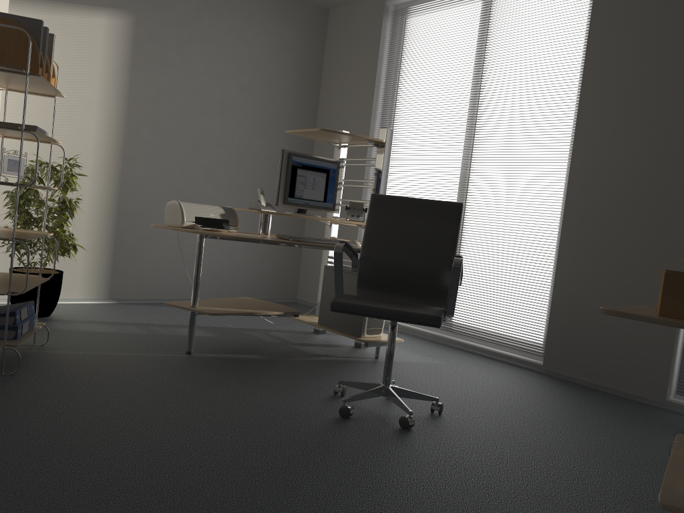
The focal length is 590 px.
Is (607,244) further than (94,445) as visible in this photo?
Yes

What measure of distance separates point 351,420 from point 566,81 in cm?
301

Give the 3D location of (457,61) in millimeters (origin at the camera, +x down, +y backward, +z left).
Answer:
(-1649, -4998, -972)

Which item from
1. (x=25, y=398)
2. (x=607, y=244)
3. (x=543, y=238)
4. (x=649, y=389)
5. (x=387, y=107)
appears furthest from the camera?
(x=387, y=107)

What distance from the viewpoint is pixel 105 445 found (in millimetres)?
2082

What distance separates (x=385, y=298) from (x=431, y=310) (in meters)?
0.52

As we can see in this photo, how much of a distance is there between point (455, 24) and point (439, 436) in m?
3.60

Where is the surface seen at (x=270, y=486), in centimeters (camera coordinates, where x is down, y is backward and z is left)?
(74, -192, 23)

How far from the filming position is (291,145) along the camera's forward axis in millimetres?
5889

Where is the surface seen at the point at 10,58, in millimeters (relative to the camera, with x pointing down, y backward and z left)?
(-928, -2776, 1554)

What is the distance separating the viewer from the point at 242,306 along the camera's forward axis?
368 centimetres

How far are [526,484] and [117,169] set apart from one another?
3923mm

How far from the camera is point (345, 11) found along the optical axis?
5.81m

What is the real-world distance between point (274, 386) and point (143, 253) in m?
2.48

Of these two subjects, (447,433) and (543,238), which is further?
(543,238)

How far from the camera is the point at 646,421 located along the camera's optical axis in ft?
10.4

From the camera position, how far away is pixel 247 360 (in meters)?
3.50

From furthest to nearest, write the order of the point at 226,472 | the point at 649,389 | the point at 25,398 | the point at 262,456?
the point at 649,389, the point at 25,398, the point at 262,456, the point at 226,472

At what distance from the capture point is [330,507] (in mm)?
1821

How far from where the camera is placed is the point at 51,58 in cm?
309

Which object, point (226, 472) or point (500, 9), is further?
point (500, 9)

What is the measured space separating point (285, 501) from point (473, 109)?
367cm

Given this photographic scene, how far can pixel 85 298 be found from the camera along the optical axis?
4737 mm
